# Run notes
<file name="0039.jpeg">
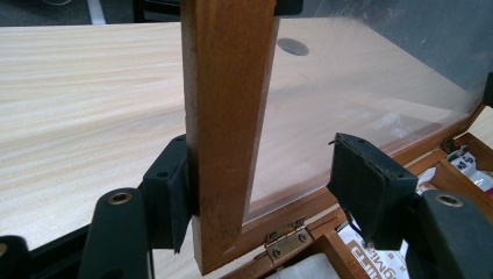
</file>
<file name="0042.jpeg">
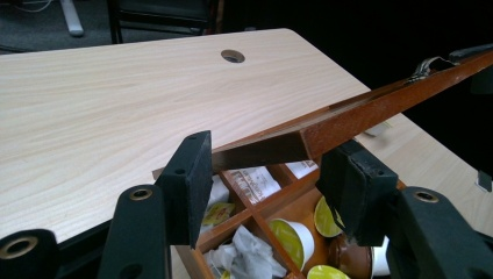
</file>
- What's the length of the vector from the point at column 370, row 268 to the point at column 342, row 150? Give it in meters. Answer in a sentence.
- Measured point to point, the point at column 370, row 268 and the point at column 342, row 150 are 0.205 metres apart.
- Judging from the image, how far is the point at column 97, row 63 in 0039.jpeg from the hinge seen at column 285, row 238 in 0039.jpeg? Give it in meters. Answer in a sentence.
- The point at column 97, row 63 in 0039.jpeg and the hinge seen at column 285, row 238 in 0039.jpeg sit about 0.247 metres from each other.
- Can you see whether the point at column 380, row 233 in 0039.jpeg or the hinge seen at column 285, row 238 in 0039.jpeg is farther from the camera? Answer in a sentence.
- Of the point at column 380, row 233 in 0039.jpeg and the hinge seen at column 285, row 238 in 0039.jpeg, the one farther from the camera is the hinge seen at column 285, row 238 in 0039.jpeg.
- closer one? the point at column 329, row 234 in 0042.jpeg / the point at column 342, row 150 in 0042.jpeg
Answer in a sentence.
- In the comparison between the point at column 329, row 234 in 0042.jpeg and the point at column 342, row 150 in 0042.jpeg, the closer to the camera is the point at column 342, row 150 in 0042.jpeg.
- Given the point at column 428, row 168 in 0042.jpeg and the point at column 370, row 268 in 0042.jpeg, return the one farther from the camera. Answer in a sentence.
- Checking the point at column 428, row 168 in 0042.jpeg against the point at column 370, row 268 in 0042.jpeg, the farther from the camera turns out to be the point at column 428, row 168 in 0042.jpeg.
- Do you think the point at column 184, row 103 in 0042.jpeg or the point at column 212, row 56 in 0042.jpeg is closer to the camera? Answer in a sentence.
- In the comparison between the point at column 184, row 103 in 0042.jpeg and the point at column 212, row 56 in 0042.jpeg, the closer to the camera is the point at column 184, row 103 in 0042.jpeg.
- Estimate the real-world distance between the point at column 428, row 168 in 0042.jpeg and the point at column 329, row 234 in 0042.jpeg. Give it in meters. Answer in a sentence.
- The 3D distance between the point at column 428, row 168 in 0042.jpeg and the point at column 329, row 234 in 0042.jpeg comes to 0.272 metres.
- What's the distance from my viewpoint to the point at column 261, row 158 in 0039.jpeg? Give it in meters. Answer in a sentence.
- The point at column 261, row 158 in 0039.jpeg has a depth from the camera of 0.080 metres.
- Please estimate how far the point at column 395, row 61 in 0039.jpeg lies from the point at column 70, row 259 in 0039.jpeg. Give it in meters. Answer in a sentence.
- A string stretched from the point at column 395, row 61 in 0039.jpeg to the point at column 70, row 259 in 0039.jpeg would measure 0.126 metres.
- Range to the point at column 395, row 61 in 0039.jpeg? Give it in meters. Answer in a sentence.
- The distance between the lens and the point at column 395, row 61 in 0039.jpeg is 0.101 metres.
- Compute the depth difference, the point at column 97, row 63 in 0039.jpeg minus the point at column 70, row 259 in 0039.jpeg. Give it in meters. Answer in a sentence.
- Taking the point at column 70, row 259 in 0039.jpeg as the reference, the point at column 97, row 63 in 0039.jpeg is farther away by 0.189 metres.
